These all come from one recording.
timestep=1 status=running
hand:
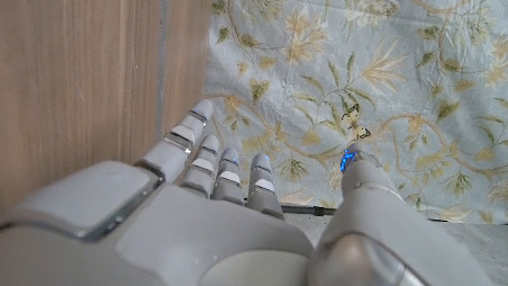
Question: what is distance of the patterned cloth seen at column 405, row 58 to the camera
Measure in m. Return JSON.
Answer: {"answer_m": 0.540}

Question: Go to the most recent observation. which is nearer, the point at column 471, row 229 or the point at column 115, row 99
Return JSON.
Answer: {"answer": "point at column 115, row 99"}

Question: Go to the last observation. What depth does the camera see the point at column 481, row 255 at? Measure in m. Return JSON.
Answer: {"answer_m": 0.826}

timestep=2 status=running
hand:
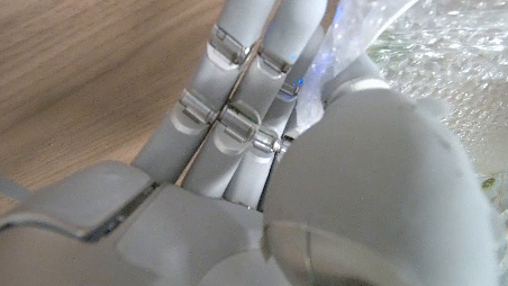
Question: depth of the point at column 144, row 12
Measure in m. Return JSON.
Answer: {"answer_m": 0.187}

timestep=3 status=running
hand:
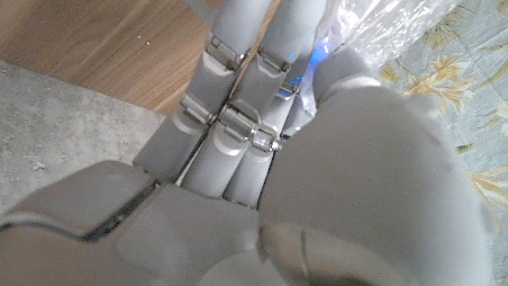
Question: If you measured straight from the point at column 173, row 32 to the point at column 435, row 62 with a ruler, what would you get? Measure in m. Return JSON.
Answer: {"answer_m": 0.476}

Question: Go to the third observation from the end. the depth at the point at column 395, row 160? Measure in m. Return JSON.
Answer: {"answer_m": 0.621}

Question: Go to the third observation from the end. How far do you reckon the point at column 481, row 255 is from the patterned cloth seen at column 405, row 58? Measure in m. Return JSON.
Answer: {"answer_m": 0.718}

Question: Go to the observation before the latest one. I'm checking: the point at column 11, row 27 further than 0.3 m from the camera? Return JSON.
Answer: {"answer": false}

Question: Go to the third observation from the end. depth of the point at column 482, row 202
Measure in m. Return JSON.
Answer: {"answer_m": 0.666}

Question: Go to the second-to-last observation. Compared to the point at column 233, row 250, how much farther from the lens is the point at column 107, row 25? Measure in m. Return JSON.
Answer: {"answer_m": 0.121}

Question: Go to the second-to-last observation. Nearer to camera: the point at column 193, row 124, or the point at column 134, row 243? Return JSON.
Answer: {"answer": "point at column 134, row 243"}

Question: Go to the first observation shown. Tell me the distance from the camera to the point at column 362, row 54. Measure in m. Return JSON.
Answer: {"answer_m": 0.539}

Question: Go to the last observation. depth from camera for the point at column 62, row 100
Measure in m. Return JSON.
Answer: {"answer_m": 0.362}

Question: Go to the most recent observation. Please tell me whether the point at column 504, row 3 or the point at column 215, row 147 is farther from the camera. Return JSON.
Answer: {"answer": "point at column 504, row 3"}

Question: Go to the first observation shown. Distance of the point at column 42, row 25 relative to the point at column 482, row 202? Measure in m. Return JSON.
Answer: {"answer_m": 0.915}

